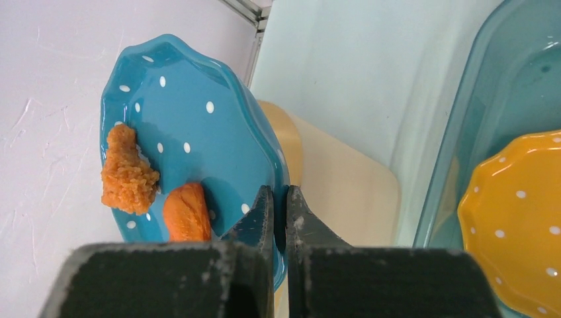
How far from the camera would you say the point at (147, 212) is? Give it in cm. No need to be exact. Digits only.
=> 23
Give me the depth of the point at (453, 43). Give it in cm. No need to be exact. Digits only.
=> 37
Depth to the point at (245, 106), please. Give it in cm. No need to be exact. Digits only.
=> 14
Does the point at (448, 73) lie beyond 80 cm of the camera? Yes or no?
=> No
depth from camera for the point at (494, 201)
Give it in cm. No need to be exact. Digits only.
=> 31
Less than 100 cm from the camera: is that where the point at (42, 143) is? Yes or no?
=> Yes
